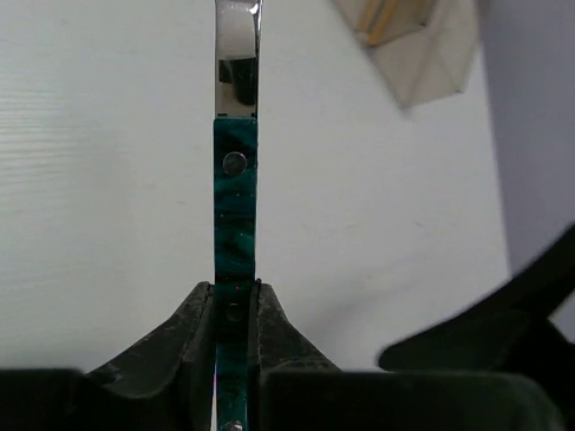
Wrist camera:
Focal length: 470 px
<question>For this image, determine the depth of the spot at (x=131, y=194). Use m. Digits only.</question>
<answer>0.271</answer>
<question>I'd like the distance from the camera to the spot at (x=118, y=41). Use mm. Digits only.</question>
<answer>274</answer>
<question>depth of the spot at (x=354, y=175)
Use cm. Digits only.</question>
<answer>43.2</answer>
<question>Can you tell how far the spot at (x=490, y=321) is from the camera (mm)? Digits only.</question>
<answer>229</answer>
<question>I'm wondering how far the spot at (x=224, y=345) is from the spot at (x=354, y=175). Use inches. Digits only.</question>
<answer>12.7</answer>
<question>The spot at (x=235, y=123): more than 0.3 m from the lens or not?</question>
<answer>Nope</answer>
